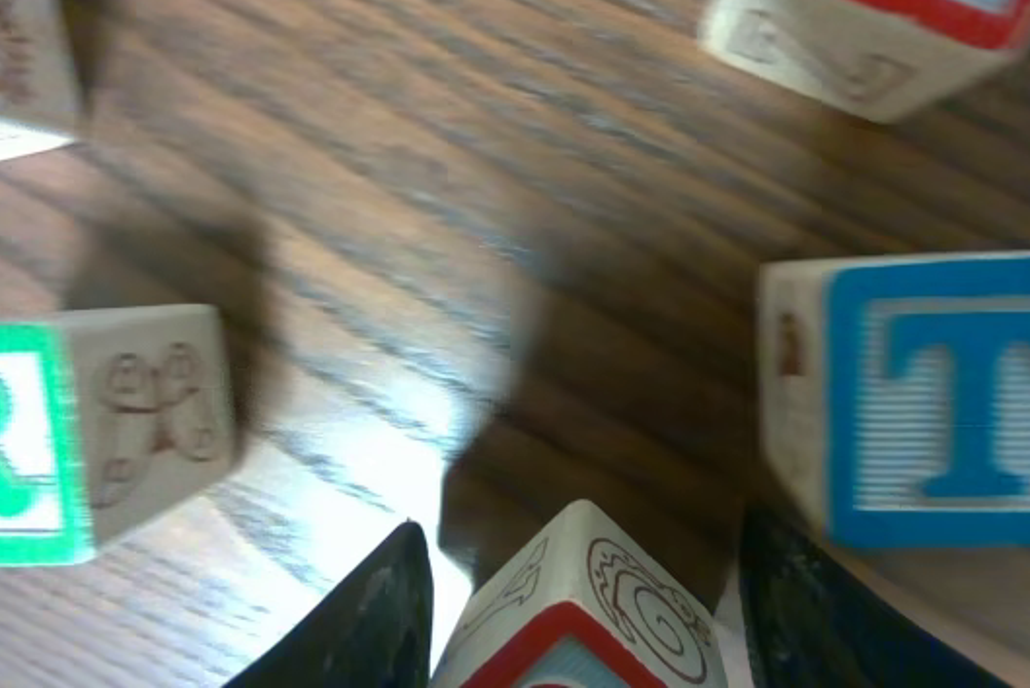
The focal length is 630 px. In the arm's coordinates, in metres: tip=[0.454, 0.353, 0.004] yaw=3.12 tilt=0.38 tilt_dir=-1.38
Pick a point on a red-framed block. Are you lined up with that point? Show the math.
Red-framed block: pixel (573, 614)
Spot straight below the gripper: (564, 566)
Error right in the picture: about 0.003 m
Error up in the picture: about 0.004 m
Picture right, in the arm's axes = (cos(yaw), sin(yaw)) = (cos(3.12), sin(3.12)) = (-1.000, 0.022)
Picture up, in the arm's axes = (-sin(yaw), cos(yaw)) = (-0.022, -1.000)
Move = error right * picture right + error up * picture up = 0.003 * (-1.000, 0.022) + 0.004 * (-0.022, -1.000) = (-0.003, -0.004) m
Target = tip + move = (0.454, 0.353) + (-0.003, -0.004) = (0.451, 0.349) m
Length of the move = sqrt((-0.003)^2 + (-0.004)^2) = 0.005 m
Lined up (within 0.02 m)? 0.005 < 0.02, so yes
